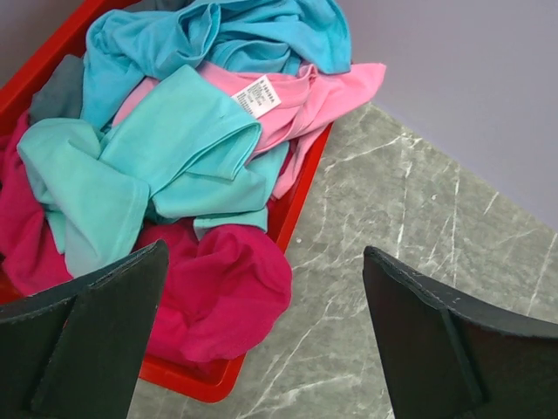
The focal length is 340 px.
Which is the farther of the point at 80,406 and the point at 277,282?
the point at 277,282

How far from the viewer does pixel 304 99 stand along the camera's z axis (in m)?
0.333

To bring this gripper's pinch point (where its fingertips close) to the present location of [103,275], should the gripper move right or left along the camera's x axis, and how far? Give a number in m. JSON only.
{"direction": "left", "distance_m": 0.047}

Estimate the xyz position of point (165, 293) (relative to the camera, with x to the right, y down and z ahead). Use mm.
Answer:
(-108, 79, 327)

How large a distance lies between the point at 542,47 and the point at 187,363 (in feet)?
1.703

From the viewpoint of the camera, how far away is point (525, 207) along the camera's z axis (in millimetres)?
613

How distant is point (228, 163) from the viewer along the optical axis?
0.294 m

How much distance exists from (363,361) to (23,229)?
1.290ft

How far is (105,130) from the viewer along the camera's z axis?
13.25 inches

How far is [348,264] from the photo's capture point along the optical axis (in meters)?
0.455

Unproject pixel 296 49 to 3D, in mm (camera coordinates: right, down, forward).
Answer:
(20, -172, 360)

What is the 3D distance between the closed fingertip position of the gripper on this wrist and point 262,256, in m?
0.168

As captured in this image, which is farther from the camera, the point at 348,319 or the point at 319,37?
the point at 348,319

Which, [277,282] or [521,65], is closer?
[277,282]

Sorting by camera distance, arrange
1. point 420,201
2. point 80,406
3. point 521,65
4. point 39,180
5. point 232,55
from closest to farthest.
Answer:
point 80,406
point 39,180
point 232,55
point 521,65
point 420,201

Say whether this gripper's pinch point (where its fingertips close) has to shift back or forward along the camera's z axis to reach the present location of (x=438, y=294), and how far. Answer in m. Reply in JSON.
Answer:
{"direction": "back", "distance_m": 0.058}

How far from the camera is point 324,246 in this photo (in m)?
0.450

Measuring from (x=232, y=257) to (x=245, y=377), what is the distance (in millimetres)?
152

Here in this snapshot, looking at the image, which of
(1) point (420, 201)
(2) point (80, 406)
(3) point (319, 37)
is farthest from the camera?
(1) point (420, 201)

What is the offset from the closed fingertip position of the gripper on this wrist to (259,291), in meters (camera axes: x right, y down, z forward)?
(-0.011, 0.056, 0.163)

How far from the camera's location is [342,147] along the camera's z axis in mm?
506

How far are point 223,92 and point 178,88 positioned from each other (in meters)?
0.041

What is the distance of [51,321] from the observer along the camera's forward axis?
2.95 inches

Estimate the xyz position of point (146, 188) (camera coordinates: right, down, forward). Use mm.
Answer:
(-117, -21, 305)

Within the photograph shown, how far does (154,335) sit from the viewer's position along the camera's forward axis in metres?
0.317

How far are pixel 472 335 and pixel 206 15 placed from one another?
1.165 feet

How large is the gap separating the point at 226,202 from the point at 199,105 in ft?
0.288
